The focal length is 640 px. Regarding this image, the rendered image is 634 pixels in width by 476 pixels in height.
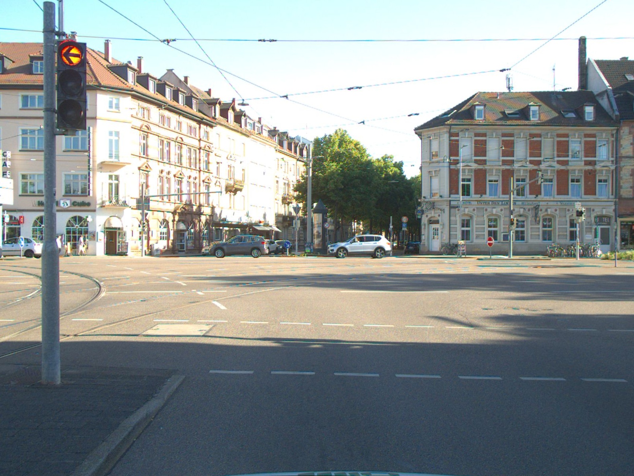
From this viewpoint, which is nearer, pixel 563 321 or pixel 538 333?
pixel 538 333

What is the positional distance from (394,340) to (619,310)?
653 cm

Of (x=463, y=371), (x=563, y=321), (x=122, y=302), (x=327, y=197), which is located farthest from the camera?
(x=327, y=197)

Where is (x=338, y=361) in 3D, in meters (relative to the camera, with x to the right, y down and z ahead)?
(0.26, 1.40, 7.61)

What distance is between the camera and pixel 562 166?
191 feet

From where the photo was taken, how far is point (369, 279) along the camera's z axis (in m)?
20.7

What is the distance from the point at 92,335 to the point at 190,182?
63.6m

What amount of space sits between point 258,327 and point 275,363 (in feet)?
8.81

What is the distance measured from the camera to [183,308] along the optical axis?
493 inches

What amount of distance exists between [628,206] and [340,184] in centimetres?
2740

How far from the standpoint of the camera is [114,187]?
2283 inches

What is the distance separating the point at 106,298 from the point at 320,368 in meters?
8.61

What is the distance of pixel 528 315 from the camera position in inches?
486

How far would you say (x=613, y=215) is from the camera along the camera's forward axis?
191 ft

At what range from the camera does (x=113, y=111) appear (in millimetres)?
57794

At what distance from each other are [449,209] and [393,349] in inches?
1994

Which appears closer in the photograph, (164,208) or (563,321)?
(563,321)

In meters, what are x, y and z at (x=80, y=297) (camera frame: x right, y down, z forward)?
(-5.43, 1.29, 14.70)

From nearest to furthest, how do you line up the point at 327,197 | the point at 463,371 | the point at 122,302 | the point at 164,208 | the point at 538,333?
the point at 463,371
the point at 538,333
the point at 122,302
the point at 164,208
the point at 327,197

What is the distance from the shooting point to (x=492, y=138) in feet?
191

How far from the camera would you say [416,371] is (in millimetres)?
7305

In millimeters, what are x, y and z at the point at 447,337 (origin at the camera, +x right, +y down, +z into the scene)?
(1970, 1438, 9681)

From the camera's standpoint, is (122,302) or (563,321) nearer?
(563,321)
